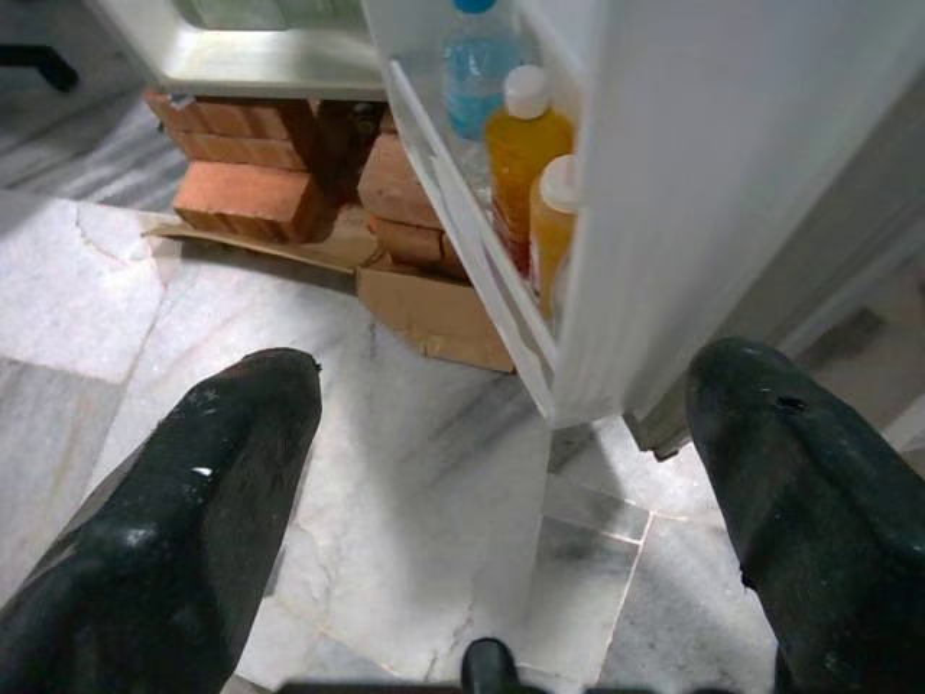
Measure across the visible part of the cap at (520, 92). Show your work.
True span ≈ 2.7 cm
Edge pixels: (505, 92), (548, 92)
Span in pixels = 548 - 505 = 43 px
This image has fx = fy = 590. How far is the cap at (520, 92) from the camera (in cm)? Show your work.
Distance from the camera = focal length * true span / span in pixels = 590 * 2.7 / 43 = 37.0 cm
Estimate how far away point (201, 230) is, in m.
0.902
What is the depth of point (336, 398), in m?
0.821
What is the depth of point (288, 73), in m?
0.727
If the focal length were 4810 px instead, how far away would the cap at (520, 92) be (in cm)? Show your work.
Distance from the camera = focal length * true span / span in pixels = 4810 * 2.7 / 43 = 302.0 cm
